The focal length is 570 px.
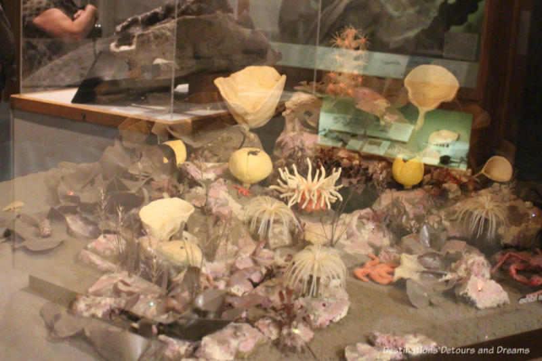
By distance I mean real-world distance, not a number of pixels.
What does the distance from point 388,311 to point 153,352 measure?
0.58 metres

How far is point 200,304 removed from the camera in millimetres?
1214

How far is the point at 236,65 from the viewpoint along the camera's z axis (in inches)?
72.5

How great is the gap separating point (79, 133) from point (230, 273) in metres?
0.60

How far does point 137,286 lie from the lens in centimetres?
131

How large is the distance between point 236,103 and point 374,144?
52 cm

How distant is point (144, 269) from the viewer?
1.39 metres

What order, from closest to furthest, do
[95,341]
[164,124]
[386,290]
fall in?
[95,341] < [386,290] < [164,124]

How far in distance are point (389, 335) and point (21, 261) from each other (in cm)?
93

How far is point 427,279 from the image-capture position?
153 cm

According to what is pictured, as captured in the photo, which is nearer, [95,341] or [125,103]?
[95,341]

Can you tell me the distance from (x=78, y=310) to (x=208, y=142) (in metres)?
0.91

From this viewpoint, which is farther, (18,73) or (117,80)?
(117,80)

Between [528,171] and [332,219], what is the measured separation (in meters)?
0.67

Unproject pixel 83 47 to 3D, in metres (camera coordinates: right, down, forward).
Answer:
(-0.48, -0.34, 1.45)

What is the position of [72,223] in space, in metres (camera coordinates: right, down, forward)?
(-0.57, 0.12, 1.64)

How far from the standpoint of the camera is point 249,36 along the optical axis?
178 centimetres

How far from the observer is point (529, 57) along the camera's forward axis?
1.68 m

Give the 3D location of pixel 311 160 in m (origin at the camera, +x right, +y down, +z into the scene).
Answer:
(0.14, -0.07, 1.96)

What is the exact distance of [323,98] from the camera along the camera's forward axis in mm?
1978

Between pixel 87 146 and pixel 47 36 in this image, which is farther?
pixel 87 146

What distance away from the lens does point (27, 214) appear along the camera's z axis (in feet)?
5.33

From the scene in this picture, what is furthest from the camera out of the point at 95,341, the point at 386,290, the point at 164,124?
the point at 164,124
